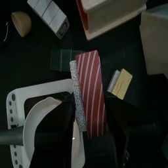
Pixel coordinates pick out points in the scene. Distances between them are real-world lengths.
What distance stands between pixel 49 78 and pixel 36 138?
26.1cm

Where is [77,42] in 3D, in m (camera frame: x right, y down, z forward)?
(-0.019, -0.098, 0.319)

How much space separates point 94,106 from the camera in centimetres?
11.9

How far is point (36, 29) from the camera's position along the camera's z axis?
0.33 metres

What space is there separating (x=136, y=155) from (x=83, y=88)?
71mm

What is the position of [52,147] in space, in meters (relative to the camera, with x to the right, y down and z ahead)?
(-0.021, 0.033, 0.070)

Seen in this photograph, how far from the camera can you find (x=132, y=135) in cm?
7.1

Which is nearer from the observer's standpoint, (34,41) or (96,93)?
(96,93)

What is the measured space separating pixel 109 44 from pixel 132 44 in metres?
0.07

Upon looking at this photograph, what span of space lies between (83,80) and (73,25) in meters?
0.25

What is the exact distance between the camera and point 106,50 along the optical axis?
0.31 metres

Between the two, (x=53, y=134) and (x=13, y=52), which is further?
(x=13, y=52)

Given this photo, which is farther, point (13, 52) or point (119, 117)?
point (13, 52)

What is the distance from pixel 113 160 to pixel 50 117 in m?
0.28

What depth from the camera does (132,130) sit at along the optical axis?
7.1 cm

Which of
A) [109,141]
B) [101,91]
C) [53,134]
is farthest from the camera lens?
[109,141]

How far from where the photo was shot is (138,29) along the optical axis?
0.31 metres

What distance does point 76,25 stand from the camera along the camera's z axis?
0.32 meters

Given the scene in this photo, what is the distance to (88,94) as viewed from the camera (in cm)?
11.9

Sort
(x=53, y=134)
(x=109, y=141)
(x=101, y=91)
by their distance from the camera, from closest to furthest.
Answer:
(x=53, y=134), (x=101, y=91), (x=109, y=141)

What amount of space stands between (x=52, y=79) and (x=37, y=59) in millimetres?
70

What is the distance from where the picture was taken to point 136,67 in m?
0.30

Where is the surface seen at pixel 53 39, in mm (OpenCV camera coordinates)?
(-96, -106, 325)
